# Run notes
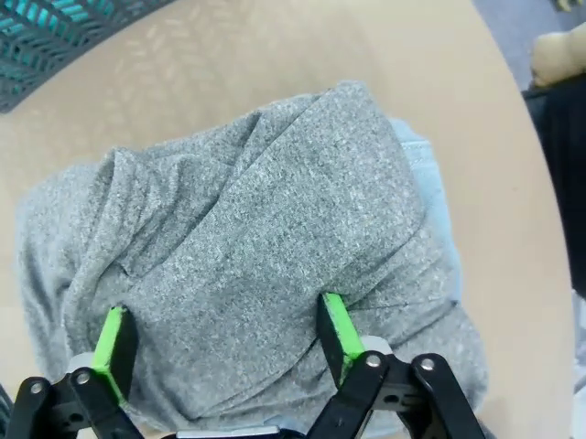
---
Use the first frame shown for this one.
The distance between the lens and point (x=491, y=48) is 0.221 m.
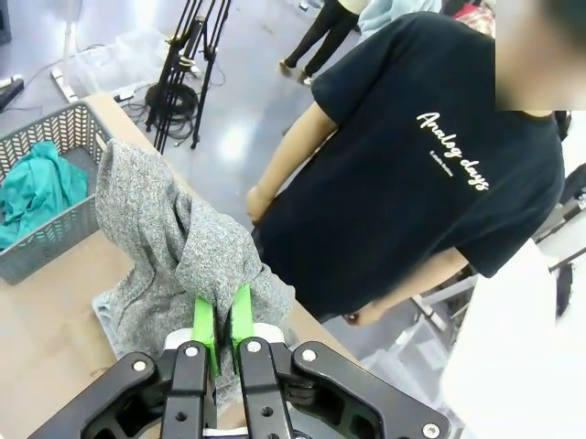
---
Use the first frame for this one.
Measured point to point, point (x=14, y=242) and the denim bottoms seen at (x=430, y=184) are 0.348 m apart.
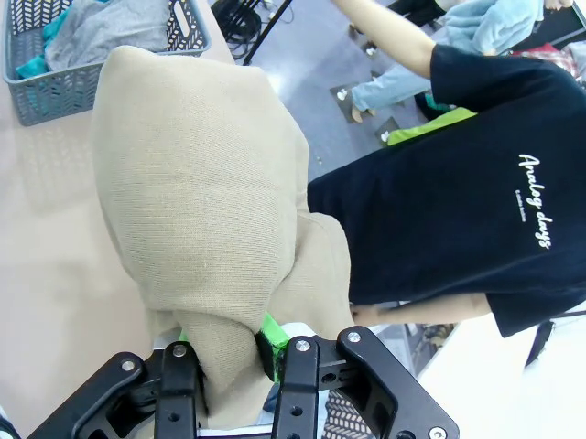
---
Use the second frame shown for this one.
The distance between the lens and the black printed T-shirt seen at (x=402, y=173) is 0.466 m.
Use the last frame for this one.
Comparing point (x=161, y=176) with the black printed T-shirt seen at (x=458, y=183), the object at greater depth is the black printed T-shirt seen at (x=458, y=183).
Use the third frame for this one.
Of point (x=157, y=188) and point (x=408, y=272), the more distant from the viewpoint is point (x=408, y=272).
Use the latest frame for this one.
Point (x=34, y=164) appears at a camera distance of 0.363 m.
